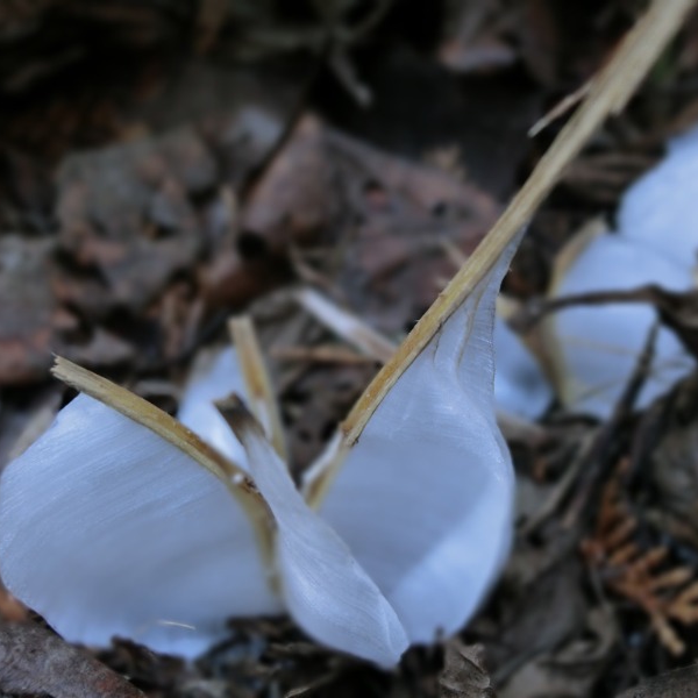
- length (the split dried stalk seen at x=258, y=382): 2.7 cm.
- the curled ice petal seen at x=432, y=478 longest visible dimension: 6.2 cm.
- required jaw opening for the fallen dry leaf seen at x=130, y=219: 4.3 cm.
- the curled ice petal seen at x=432, y=478 grip opening: 2.6 cm.
- the split dried stalk seen at x=258, y=382 grasp width: 0.4 cm.
- farther from lens, the brown decaying leaf seen at x=364, y=223 or the split dried stalk seen at x=258, y=382: The brown decaying leaf.
- more distant: the fallen dry leaf seen at x=130, y=219 or the frost flower seen at x=253, y=526: The fallen dry leaf.
